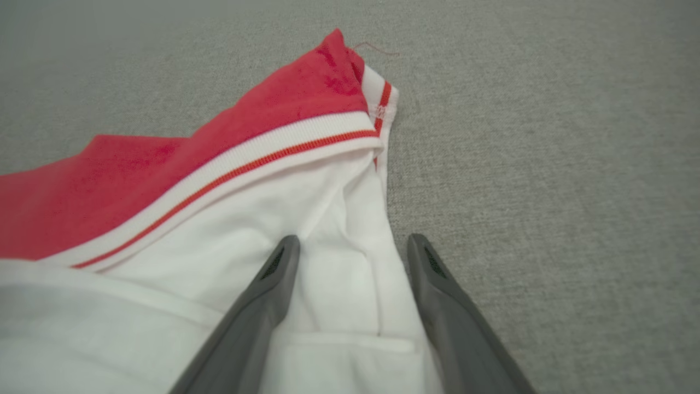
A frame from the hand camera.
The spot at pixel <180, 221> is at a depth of 4.1 in.
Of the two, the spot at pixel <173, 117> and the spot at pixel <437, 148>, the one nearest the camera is the spot at pixel <437, 148>.
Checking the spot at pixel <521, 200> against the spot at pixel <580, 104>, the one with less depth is the spot at pixel <521, 200>.
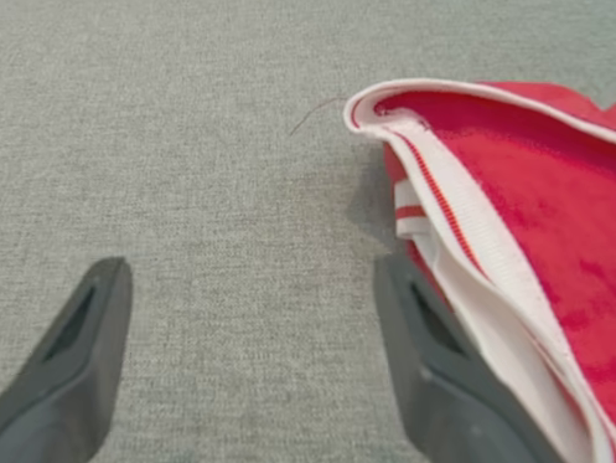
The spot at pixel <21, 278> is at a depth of 6.9 in.
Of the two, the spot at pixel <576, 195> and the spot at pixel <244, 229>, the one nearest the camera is the spot at pixel <576, 195>.
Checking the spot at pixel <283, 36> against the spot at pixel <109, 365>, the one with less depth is the spot at pixel <109, 365>.
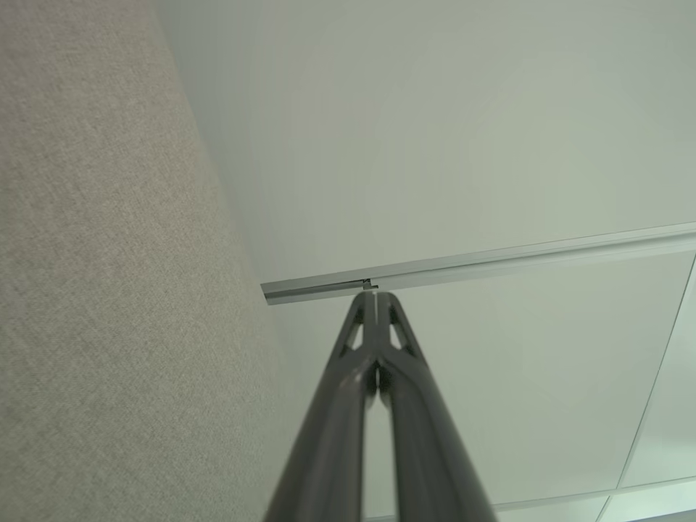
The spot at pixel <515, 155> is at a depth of 20.8 in.
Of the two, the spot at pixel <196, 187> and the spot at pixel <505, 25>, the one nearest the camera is the spot at pixel <196, 187>.
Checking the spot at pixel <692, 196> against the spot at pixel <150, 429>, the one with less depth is the spot at pixel <150, 429>.
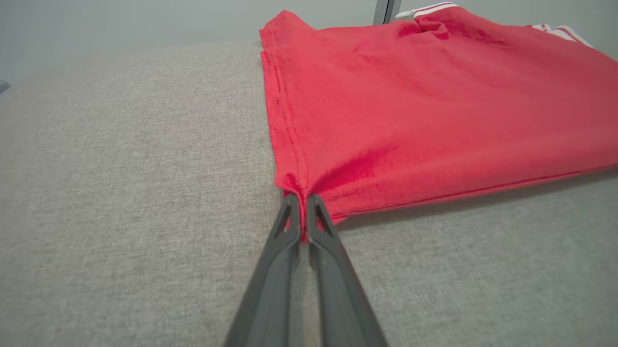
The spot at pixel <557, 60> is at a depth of 8.5 in.
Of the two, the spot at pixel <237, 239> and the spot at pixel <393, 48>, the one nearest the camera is the spot at pixel <237, 239>.
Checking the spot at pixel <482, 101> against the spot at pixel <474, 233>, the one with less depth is the spot at pixel <474, 233>.
